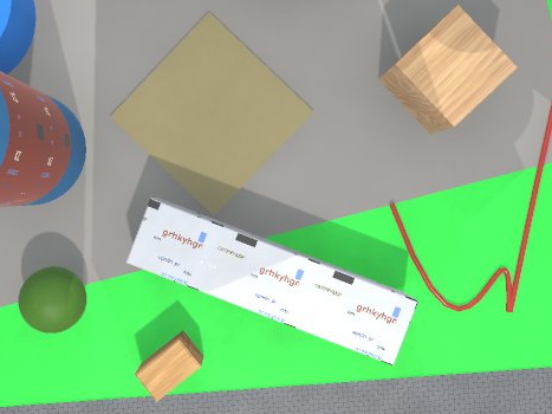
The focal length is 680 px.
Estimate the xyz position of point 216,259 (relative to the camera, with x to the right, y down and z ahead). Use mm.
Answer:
(-37, 33, 418)

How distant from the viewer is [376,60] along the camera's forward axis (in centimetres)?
46.0

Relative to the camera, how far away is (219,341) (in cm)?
45.9

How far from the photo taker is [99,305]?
454 mm

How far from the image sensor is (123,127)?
450mm

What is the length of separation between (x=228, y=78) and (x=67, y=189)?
5.19 inches

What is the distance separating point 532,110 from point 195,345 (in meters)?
0.28

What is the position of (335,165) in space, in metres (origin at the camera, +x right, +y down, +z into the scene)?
(0.040, -0.028, 0.460)

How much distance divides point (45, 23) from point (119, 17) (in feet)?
0.17

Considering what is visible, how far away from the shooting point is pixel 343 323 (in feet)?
1.39

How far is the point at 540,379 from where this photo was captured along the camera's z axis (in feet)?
3.90

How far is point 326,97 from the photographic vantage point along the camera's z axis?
0.46 metres

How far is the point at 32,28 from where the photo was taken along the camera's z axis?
0.44m

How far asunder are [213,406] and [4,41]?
2.872 ft

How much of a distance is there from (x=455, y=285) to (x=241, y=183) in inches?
6.31

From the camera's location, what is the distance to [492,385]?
46.58 inches

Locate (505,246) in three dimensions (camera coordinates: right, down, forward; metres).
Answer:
(0.155, 0.027, 0.467)
